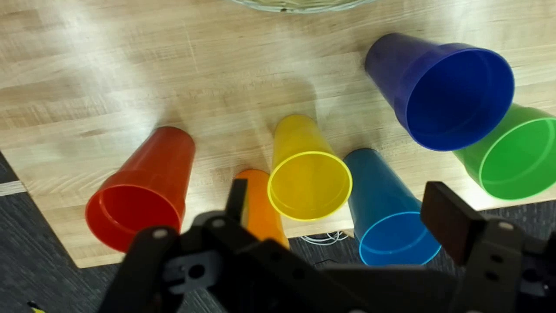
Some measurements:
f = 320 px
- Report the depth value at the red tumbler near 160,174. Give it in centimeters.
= 32.8
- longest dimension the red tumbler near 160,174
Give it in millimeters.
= 147
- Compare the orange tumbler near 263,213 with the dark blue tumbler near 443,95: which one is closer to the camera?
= dark blue tumbler
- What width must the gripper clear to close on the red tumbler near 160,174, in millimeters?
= 86
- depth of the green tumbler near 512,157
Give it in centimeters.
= 33.9
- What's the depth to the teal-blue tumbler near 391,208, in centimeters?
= 32.5
